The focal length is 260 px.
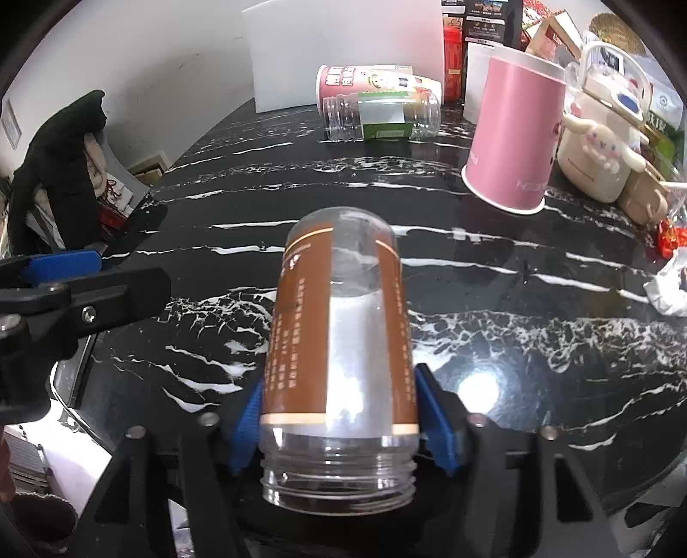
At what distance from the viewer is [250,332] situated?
157mm

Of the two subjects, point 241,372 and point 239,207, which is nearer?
point 241,372

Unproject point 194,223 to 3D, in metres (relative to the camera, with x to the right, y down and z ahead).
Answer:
(-0.149, -0.074, 0.231)

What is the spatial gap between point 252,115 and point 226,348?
48.4cm

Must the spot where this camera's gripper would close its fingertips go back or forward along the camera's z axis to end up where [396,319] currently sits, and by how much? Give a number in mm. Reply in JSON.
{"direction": "back", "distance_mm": 33}

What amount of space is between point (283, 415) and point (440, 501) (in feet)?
0.31

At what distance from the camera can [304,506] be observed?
0.198 ft

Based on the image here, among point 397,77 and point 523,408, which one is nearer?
point 523,408

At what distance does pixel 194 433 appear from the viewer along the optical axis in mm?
66

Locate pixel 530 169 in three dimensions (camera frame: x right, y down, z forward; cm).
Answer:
(14.9, -10.0, 15.0)

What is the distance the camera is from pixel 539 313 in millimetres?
136

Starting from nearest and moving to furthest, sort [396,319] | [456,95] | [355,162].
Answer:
[396,319], [355,162], [456,95]

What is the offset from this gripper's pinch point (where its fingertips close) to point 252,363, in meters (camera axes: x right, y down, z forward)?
(-0.054, 0.003, 0.017)

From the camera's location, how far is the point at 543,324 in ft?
0.43

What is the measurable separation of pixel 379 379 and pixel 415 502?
0.08 meters

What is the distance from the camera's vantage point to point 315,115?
13.79 inches

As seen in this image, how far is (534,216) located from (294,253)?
0.21 metres

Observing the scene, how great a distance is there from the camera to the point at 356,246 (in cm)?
10.5

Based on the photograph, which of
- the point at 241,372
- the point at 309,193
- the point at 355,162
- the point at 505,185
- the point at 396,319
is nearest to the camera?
the point at 396,319

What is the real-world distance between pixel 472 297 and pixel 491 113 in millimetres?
146

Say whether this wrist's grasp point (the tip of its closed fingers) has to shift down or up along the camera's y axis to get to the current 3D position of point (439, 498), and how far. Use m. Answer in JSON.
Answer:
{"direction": "down", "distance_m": 0.063}

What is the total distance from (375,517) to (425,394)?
72mm

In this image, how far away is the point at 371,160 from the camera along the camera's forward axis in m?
0.24

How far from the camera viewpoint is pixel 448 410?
0.08 meters

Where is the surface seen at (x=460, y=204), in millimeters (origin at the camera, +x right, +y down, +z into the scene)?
(99, -78, 196)

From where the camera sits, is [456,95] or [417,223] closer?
[417,223]

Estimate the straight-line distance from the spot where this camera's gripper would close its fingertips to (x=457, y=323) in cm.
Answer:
7.1
